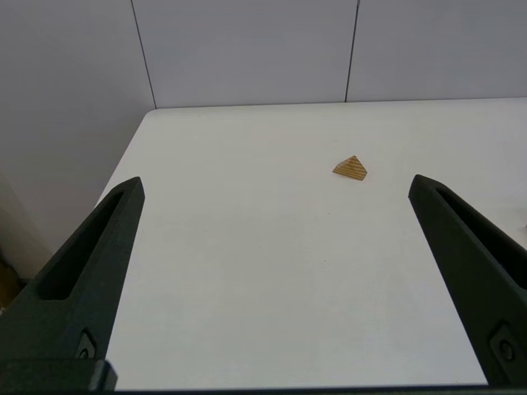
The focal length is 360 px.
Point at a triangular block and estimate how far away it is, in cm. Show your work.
Position in the image: (349, 168)
Endpoints: (340, 163), (367, 171)
Span in pixels = √((367 - 340)² + (171 - 163)²) = 28 px
Actual span ≈ 4.2 cm
Distance = focal length × actual span / span in pixels = 360 × 4.2 / 28 = 54.0 cm
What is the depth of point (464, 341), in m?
0.334
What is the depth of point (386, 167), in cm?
55.2
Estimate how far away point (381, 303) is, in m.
0.368
